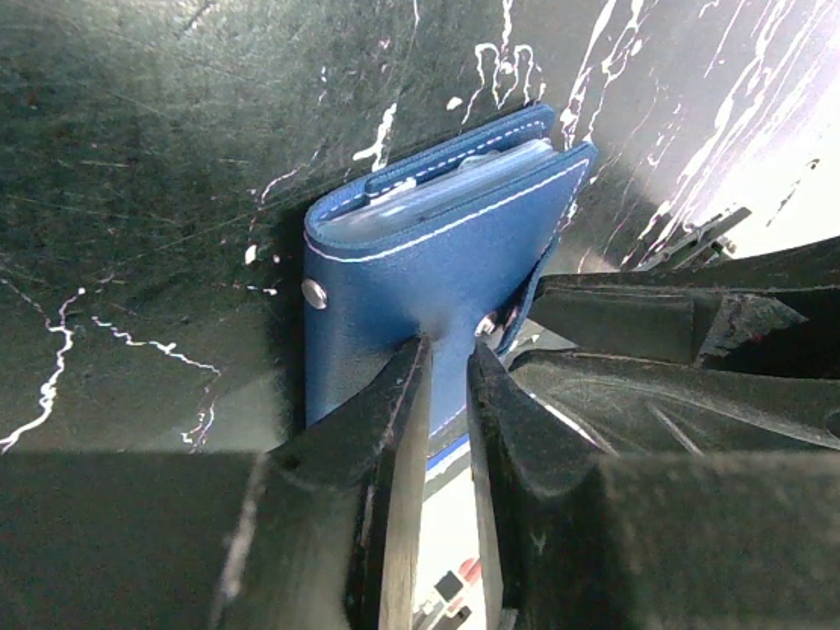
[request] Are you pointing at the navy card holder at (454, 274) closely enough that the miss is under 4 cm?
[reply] Yes
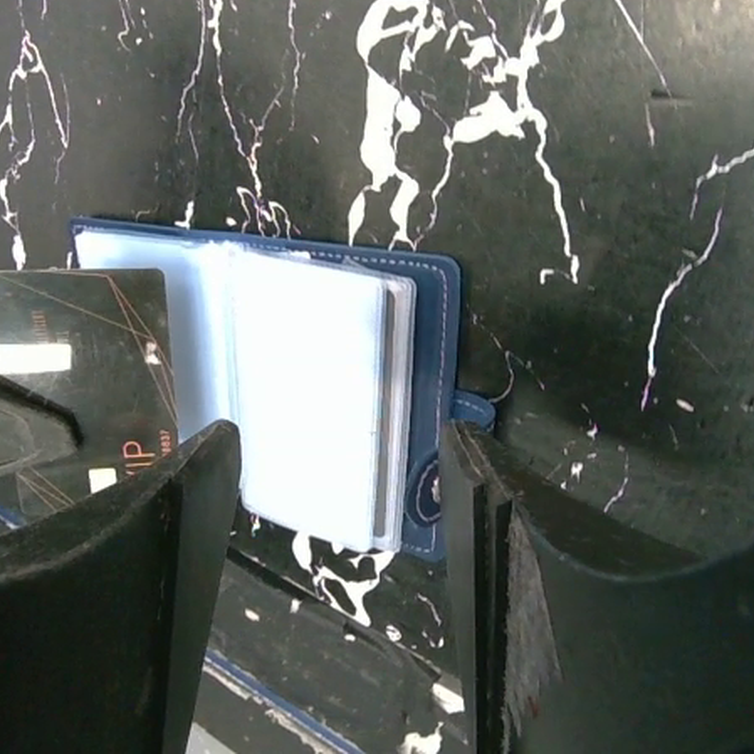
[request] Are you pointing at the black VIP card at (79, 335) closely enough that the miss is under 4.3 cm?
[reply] No
